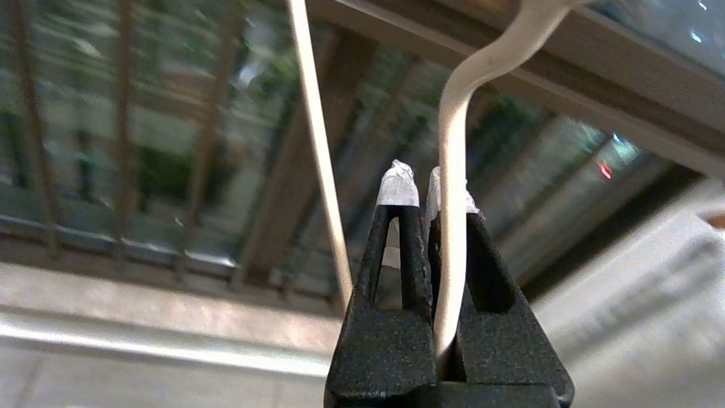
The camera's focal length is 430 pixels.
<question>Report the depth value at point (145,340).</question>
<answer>Its depth is about 1.157 m.</answer>
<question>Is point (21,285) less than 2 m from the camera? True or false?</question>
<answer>True</answer>
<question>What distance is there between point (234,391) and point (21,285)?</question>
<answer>Just about 0.580 m.</answer>
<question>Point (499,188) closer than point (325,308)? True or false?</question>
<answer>True</answer>
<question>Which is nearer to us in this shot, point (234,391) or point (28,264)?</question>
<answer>Point (28,264), by the look of it.</answer>
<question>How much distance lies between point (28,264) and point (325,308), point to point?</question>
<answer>Somewhere around 0.690 m.</answer>
